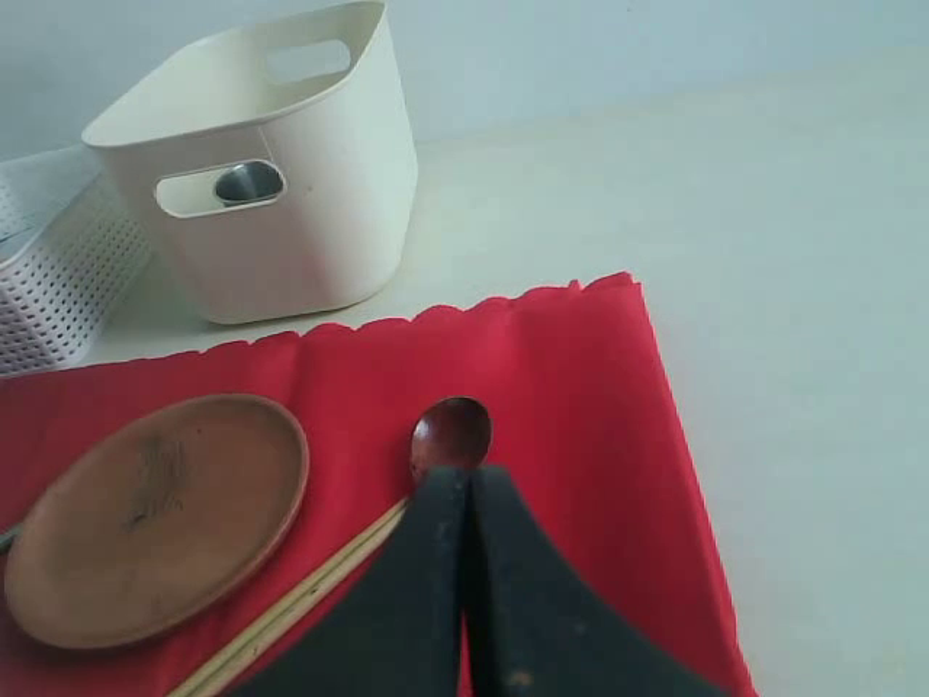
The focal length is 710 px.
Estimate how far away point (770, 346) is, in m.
0.37
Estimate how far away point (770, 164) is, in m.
0.52
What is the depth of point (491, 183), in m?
0.59
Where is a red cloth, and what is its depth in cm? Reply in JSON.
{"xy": [562, 363], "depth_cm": 38.3}
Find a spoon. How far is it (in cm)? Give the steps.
Position in the image: (453, 431)
Edges: (412, 445), (490, 425)
Apparent size = √((490 - 412)² + (445 - 425)²) = 81 px
True size ≈ 4.0 cm
Distance = focal length · true size / apparent size = 710 · 4.0 / 81 = 35.1 cm
